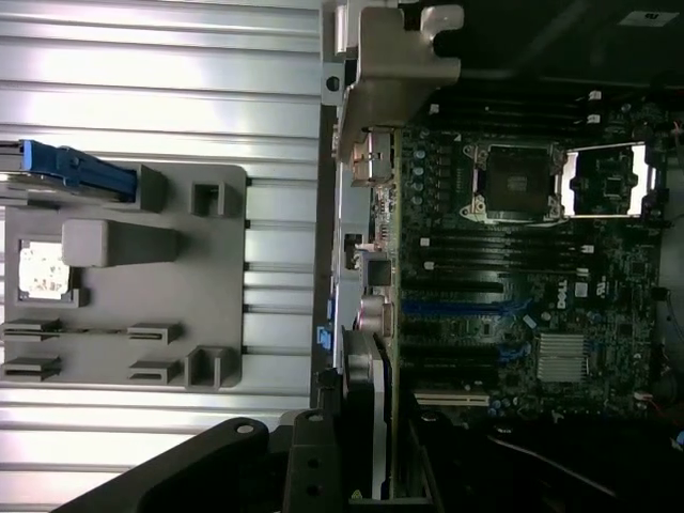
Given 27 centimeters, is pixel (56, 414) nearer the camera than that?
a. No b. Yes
a
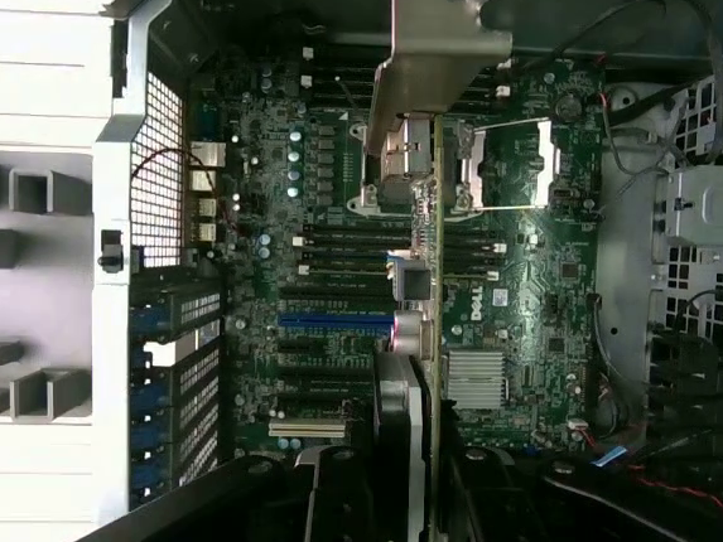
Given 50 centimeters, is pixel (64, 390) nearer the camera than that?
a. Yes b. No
a
